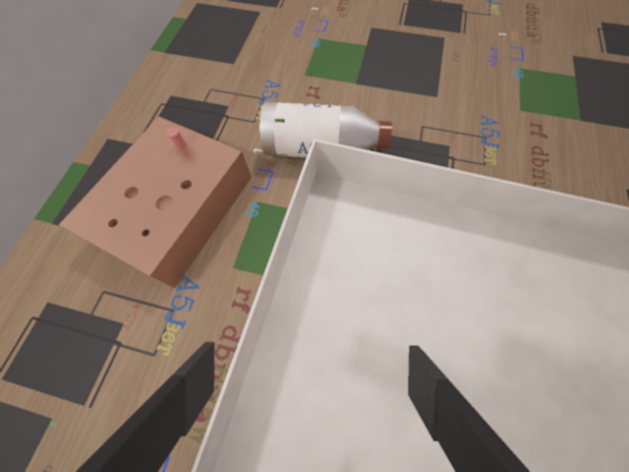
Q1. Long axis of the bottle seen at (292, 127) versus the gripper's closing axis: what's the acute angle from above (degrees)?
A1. 4 degrees

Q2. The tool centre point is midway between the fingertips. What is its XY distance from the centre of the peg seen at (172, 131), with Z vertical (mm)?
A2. 250 mm

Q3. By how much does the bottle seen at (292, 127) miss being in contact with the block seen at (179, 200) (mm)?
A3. 24 mm

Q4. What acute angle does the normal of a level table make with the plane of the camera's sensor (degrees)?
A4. 67 degrees

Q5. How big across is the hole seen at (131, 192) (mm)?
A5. 13 mm

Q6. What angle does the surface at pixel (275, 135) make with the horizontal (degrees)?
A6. 53 degrees

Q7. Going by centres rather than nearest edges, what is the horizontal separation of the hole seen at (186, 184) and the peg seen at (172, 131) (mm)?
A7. 50 mm

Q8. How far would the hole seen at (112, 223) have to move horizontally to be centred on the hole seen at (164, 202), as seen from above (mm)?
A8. 48 mm

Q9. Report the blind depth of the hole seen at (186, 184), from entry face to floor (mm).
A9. 8 mm

